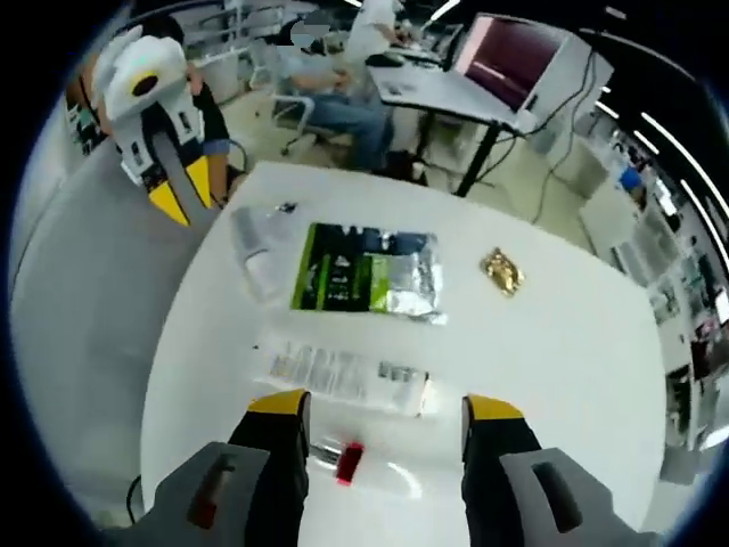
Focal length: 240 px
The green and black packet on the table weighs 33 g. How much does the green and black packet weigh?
33 g

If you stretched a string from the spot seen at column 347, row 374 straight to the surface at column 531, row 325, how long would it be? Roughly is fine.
0.24 m.

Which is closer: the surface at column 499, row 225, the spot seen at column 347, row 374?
The spot seen at column 347, row 374.

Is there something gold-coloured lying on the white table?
Yes, there is a small gold-coloured item on the table.

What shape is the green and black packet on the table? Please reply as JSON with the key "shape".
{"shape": "rectangular"}

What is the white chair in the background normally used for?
Sitting on

